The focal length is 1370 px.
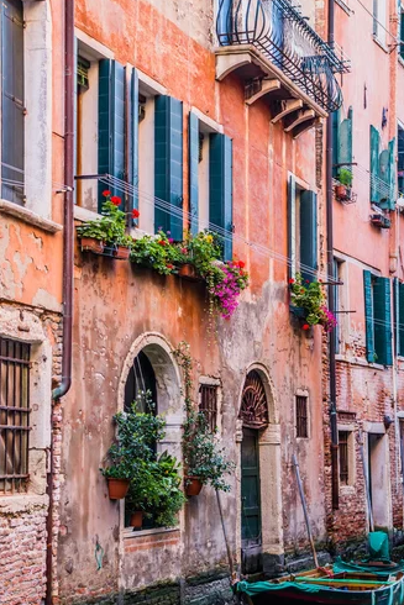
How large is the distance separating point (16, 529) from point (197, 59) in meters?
6.29

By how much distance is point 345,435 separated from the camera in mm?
20786

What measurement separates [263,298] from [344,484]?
4.86m

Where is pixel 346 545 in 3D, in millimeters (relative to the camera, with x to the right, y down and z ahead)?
(2092, 3512, 19824)

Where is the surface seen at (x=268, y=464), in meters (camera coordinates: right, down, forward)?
(0.83, 2.02, 17.01)

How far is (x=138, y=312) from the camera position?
13074mm

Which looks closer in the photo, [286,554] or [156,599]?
[156,599]

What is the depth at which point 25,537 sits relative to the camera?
10632 mm

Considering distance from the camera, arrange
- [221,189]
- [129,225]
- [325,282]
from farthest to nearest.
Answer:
[325,282], [221,189], [129,225]

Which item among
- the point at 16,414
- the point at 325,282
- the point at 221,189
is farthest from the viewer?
the point at 325,282

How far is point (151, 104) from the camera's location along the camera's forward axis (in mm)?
13816

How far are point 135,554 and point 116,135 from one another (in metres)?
3.90

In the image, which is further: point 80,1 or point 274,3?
point 274,3

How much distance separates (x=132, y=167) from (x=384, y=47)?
11.8 m

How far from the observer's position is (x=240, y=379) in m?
15.8

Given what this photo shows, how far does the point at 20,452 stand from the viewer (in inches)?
427

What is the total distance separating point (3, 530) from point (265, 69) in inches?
288

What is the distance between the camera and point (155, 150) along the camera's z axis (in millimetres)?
13729

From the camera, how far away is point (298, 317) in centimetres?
1796

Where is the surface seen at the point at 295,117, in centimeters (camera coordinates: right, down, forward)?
(122, -241, 1778)

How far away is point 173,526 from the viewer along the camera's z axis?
1365 centimetres

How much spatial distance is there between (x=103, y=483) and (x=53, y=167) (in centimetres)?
288

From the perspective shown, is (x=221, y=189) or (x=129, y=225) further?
(x=221, y=189)
